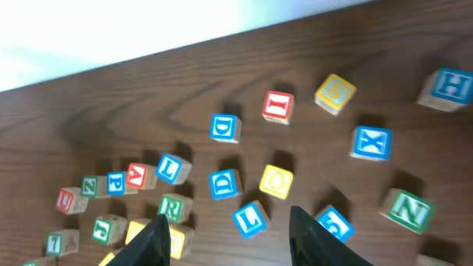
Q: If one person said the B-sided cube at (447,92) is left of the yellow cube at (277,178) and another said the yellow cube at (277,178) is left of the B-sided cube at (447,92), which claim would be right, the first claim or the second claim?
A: the second claim
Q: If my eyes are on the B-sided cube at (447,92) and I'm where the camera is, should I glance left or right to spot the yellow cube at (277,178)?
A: left
